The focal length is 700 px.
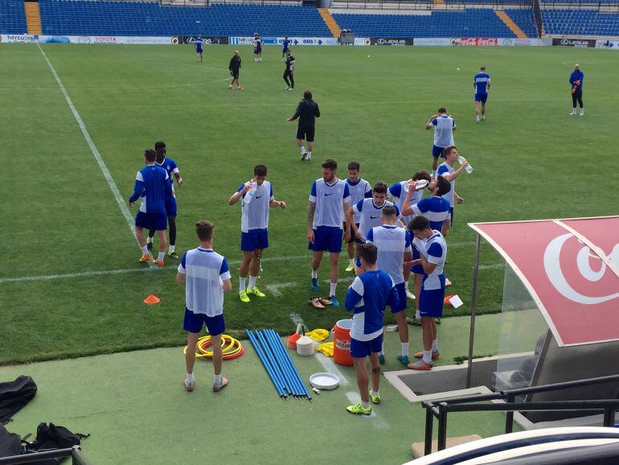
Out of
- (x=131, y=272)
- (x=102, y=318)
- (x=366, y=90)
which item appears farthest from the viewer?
(x=366, y=90)

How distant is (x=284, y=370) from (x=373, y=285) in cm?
176

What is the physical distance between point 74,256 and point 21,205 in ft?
10.5

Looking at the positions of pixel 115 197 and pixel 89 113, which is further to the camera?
pixel 89 113

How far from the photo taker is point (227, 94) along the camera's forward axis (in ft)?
92.4

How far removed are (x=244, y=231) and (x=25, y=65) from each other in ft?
97.4

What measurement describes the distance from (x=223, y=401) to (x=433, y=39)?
5486 cm

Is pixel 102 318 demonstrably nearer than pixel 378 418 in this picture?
No

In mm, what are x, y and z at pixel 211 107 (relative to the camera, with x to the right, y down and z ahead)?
(-3530, -4481, 25172)

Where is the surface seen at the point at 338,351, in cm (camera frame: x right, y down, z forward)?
(35, 142, 841)

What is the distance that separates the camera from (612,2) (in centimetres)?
6938

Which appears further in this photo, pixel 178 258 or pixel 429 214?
pixel 178 258

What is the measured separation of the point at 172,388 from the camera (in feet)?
25.4

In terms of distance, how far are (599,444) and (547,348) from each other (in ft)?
15.2

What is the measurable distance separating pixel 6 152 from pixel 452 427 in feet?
48.6

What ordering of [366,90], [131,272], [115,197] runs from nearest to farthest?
[131,272], [115,197], [366,90]

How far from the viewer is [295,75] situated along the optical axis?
34.4 meters

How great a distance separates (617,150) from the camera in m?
20.0

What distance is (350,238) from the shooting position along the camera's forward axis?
11.0m

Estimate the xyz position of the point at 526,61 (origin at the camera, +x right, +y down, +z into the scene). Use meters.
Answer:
(13.71, -10.81, 44.44)

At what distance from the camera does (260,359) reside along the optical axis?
333 inches

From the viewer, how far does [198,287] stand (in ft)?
24.5

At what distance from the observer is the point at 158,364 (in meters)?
8.27
